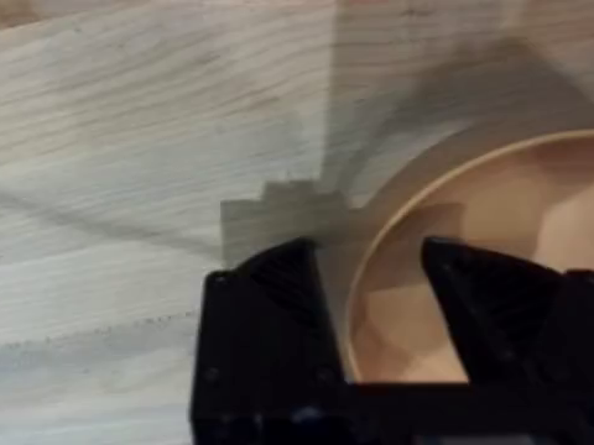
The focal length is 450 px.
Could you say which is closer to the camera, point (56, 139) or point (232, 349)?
point (232, 349)

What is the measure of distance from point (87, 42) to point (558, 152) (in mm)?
198

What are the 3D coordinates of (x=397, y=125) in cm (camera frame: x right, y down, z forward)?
(4.1, -4.0, 19.0)

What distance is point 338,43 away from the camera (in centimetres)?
17.4

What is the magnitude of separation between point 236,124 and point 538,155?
5.17 inches

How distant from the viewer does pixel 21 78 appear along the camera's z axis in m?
0.17

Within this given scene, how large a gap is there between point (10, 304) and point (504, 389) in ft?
0.70

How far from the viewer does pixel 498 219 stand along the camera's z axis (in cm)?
20.5

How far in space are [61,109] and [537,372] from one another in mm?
183

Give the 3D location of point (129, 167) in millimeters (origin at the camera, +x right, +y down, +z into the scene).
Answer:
(-71, -23, 186)

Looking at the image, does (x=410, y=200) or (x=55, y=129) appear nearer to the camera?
(x=55, y=129)

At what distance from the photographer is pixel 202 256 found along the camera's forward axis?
20.8 cm

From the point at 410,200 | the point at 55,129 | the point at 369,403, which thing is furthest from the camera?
the point at 410,200

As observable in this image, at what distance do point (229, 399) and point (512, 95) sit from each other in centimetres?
16.2

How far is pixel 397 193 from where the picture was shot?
0.20 meters

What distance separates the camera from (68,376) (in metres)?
0.23

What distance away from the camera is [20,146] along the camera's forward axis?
177mm

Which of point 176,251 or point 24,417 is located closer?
point 176,251

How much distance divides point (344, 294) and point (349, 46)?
0.11 m

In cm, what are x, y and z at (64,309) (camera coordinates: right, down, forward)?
(-11.4, 4.3, 21.4)

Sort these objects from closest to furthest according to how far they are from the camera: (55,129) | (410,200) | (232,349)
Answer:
1. (232,349)
2. (55,129)
3. (410,200)

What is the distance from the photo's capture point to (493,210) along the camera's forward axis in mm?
203

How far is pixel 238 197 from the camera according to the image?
197 mm
